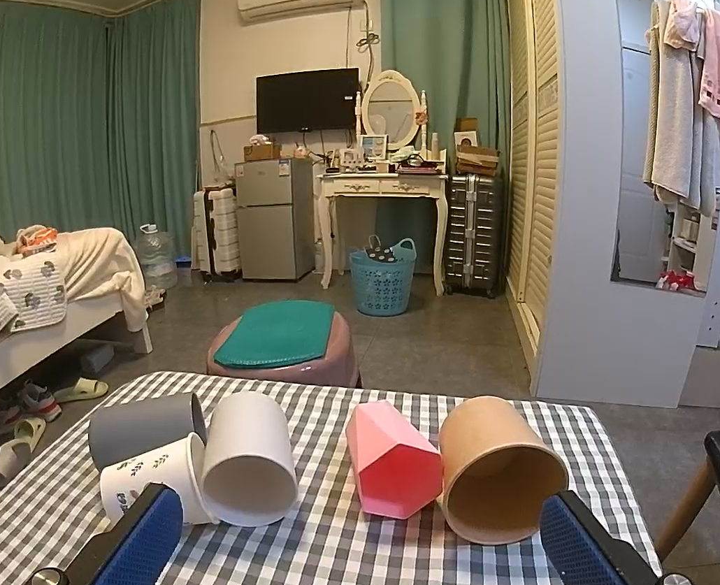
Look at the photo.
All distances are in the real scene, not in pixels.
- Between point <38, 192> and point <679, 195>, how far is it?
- Around 3643 mm.
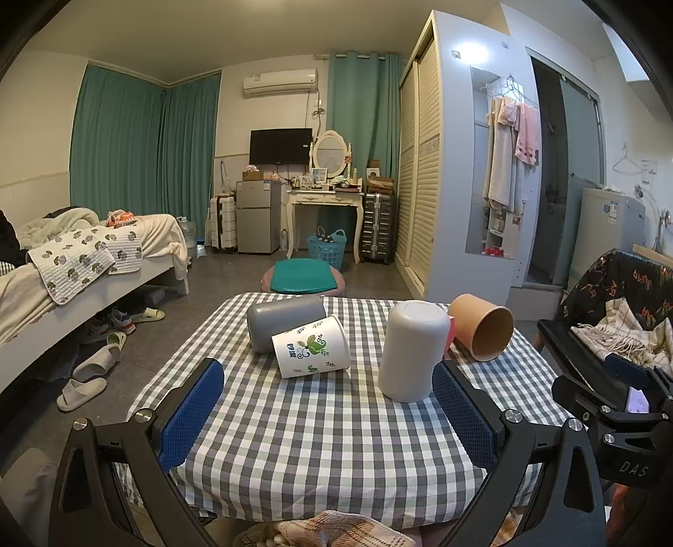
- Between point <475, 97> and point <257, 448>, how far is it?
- Around 1795 mm.
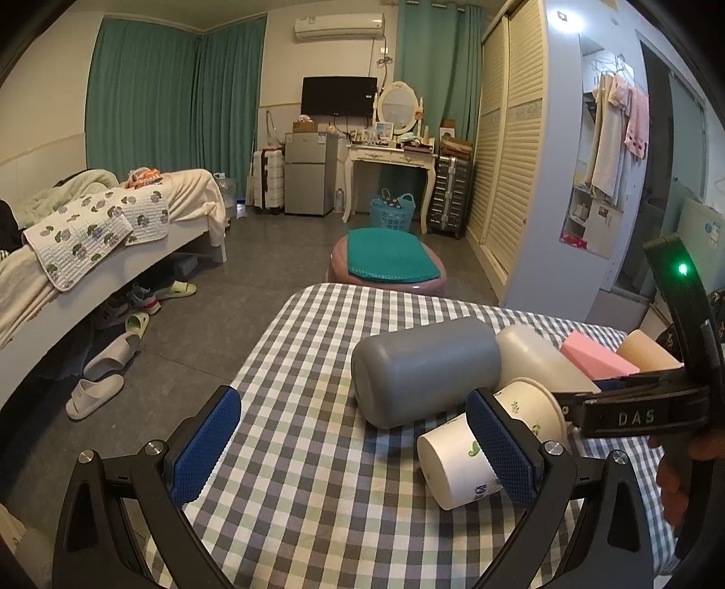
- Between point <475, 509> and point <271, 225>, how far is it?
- Around 2402 mm.
